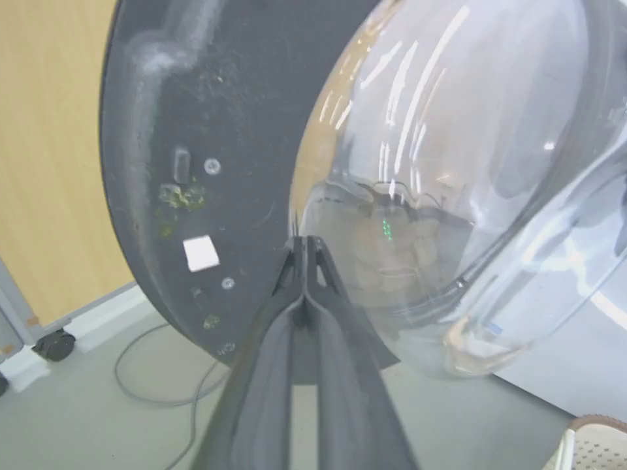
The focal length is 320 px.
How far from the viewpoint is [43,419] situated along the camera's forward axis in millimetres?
557

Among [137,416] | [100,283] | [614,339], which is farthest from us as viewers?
[100,283]

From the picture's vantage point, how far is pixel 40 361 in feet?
2.164

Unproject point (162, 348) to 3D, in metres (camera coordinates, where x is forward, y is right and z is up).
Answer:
(0.691, -0.327, -0.246)

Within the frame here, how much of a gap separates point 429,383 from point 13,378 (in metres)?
0.837

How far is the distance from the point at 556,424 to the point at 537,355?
13.5cm

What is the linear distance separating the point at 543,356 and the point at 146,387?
0.725 m

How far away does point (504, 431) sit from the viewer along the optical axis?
0.548 m

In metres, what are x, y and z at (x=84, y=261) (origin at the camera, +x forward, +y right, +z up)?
(0.710, -0.519, -0.060)

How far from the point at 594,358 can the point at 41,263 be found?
3.361ft

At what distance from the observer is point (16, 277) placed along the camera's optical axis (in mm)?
614

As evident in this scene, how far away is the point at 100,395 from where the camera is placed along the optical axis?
59.9cm

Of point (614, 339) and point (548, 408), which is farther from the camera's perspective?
point (548, 408)

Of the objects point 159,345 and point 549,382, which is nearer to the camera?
point 549,382

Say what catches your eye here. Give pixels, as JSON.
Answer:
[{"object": "thin cable", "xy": [115, 372]}]

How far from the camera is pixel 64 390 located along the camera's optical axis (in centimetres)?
60.7

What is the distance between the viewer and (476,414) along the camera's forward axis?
57.3 centimetres

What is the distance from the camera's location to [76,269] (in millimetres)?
703
